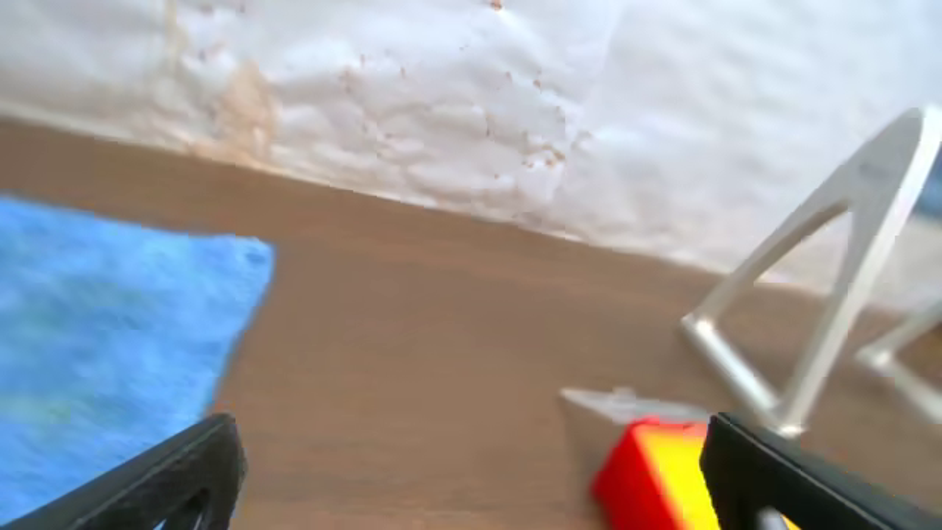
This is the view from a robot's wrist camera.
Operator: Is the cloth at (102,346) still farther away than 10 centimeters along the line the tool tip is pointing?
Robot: yes
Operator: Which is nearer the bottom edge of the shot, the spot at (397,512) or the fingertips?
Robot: the spot at (397,512)
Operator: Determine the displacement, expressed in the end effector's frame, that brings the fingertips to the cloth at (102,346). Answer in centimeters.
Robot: left: 23.1 / down: 9.9 / forward: 15.2
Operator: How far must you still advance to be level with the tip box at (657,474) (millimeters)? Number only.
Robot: 119
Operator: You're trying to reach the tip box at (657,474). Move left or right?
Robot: right
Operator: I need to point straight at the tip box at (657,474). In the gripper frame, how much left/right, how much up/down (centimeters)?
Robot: right: 10.1 / down: 14.5
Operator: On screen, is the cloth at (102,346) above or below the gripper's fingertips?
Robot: above
